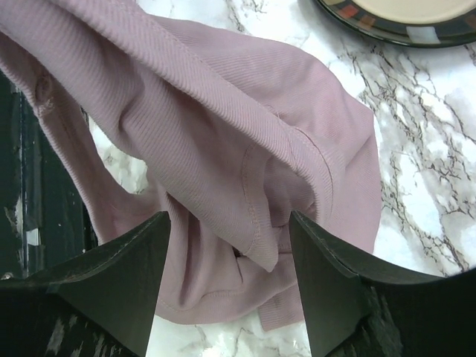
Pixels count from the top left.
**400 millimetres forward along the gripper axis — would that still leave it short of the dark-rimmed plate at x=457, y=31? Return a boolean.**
False

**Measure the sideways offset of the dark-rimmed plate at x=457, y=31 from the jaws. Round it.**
19 centimetres to the right

